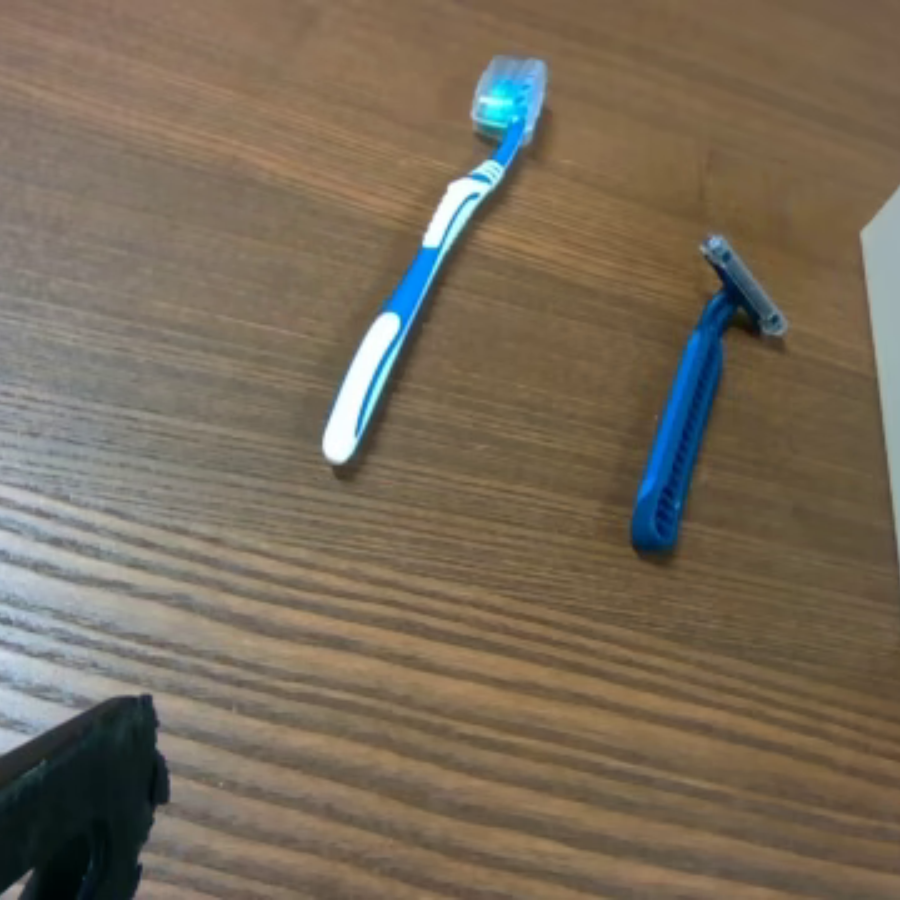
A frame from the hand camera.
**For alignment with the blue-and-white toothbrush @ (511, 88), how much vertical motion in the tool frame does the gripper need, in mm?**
Up: 61 mm

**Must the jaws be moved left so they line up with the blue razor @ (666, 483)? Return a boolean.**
False

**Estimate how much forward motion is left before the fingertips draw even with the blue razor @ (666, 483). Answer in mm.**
133 mm

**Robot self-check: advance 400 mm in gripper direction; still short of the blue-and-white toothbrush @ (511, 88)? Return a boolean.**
False

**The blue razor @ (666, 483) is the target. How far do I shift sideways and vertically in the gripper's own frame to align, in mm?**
Right: 33 mm, then down: 38 mm

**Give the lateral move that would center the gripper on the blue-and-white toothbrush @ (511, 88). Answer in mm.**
Left: 16 mm

